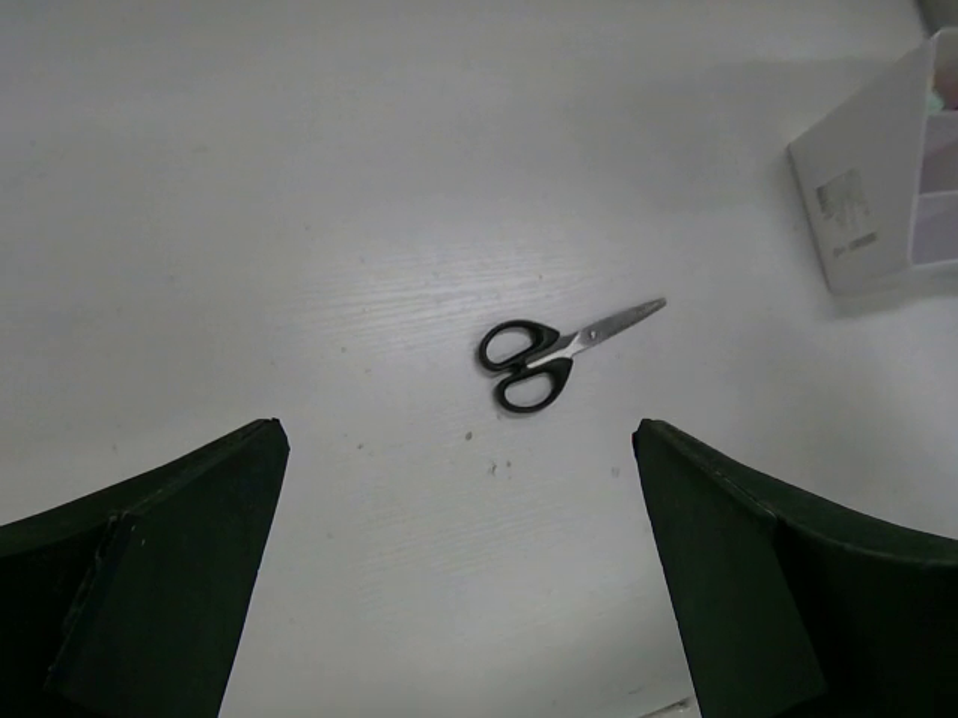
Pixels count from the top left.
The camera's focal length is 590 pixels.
How far left/right must the TCP travel to sit in line with the scissors?
Options: 51 mm right | 51 mm left
-> 51 mm right
What distance along the pointing axis separates the jaws from the scissors?
Options: 554 mm | 180 mm | 316 mm
-> 180 mm
